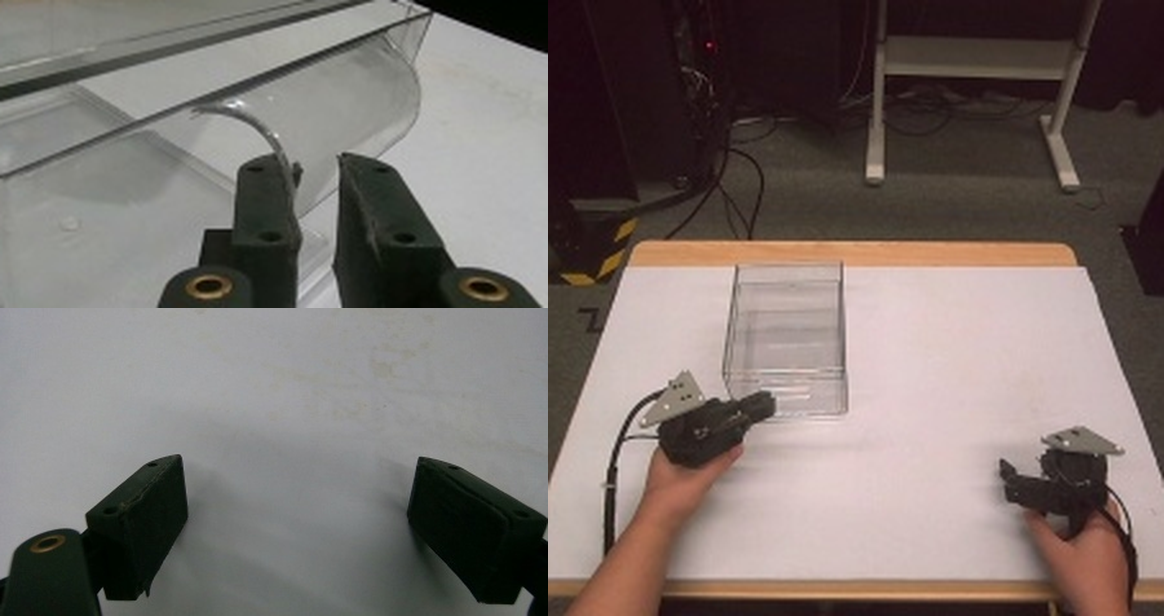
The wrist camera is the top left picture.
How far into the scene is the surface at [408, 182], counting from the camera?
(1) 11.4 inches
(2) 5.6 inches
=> 1
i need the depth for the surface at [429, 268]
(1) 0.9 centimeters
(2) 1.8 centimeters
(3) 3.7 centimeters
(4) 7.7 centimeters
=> 4
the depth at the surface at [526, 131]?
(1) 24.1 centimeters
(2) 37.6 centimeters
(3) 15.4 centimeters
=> 2
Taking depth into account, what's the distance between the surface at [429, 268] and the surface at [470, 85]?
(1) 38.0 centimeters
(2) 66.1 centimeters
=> 1
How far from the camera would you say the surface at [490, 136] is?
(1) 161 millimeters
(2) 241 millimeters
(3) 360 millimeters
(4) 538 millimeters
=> 3
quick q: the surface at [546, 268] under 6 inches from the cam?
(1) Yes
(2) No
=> 2
